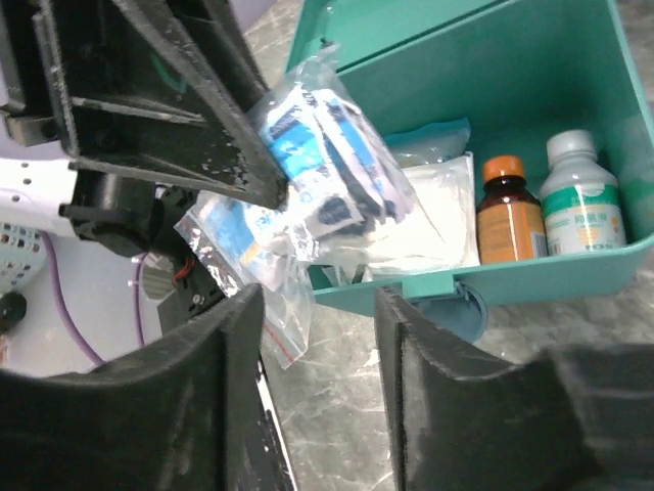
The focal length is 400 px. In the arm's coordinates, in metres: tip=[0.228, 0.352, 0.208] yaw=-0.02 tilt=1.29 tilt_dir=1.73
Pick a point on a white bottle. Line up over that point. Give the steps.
White bottle: at (582, 215)
Where the gripper would land: (464, 341)
Offset right in the image ≈ 0.093 m
Offset up in the image ≈ 0.066 m
Image right, in the arm's axes = (cos(yaw), sin(yaw)) = (cos(-0.02), sin(-0.02)) = (1.000, -0.020)
Image up, in the arm's axes = (-sin(yaw), cos(yaw)) = (0.020, 1.000)
Move = offset right · image right + offset up · image up = 0.093 · (1.000, -0.020) + 0.066 · (0.020, 1.000) = (0.094, 0.064) m
Target = tip + move = (0.228, 0.352) + (0.094, 0.064) = (0.322, 0.416) m
Length of the move = √(0.094² + 0.064²) = 0.114 m
Lined up already (within 0.02 m)? 0.114 ≥ 0.02, so no
